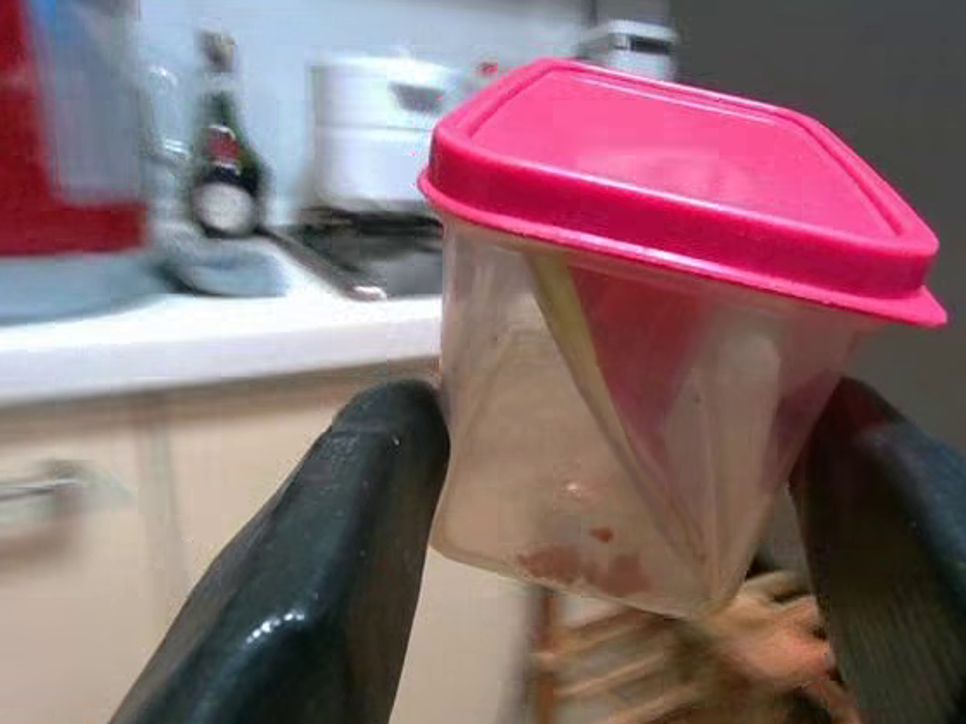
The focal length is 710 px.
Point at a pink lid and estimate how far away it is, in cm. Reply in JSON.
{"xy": [731, 215], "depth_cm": 7.1}
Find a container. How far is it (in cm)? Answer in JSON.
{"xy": [674, 258], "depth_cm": 7.2}
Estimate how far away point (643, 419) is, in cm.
9.3
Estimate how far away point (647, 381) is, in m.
0.09
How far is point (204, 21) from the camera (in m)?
0.84
